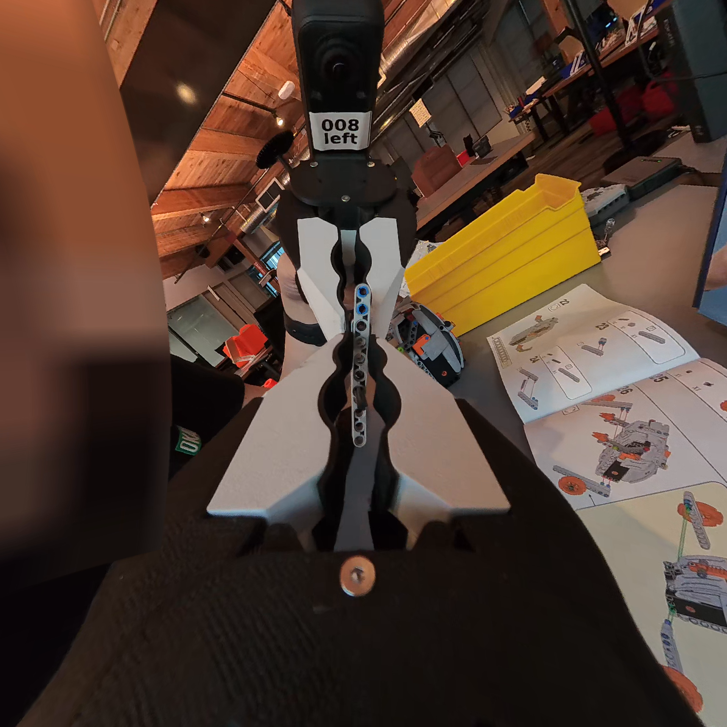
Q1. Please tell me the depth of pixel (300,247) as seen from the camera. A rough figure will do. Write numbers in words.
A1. Eighteen centimetres

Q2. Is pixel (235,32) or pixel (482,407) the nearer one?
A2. Pixel (482,407)

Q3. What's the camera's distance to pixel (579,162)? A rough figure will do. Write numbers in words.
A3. Three hundred twenty-six centimetres

